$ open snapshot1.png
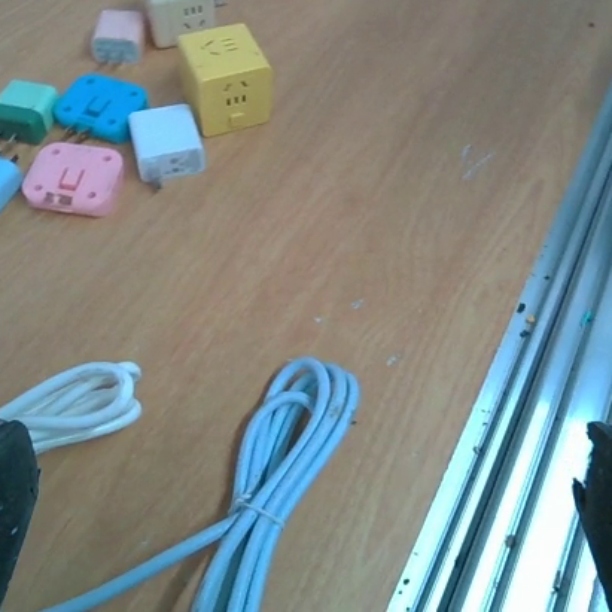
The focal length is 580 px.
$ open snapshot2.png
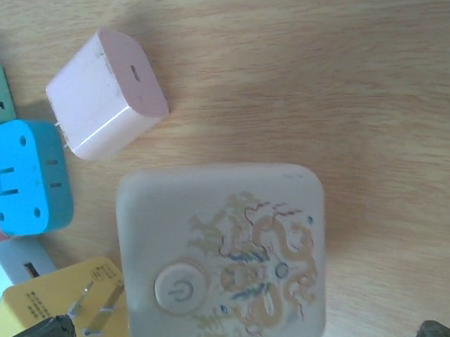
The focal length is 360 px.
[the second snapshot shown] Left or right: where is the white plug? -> left
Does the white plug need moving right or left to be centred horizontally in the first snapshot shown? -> right
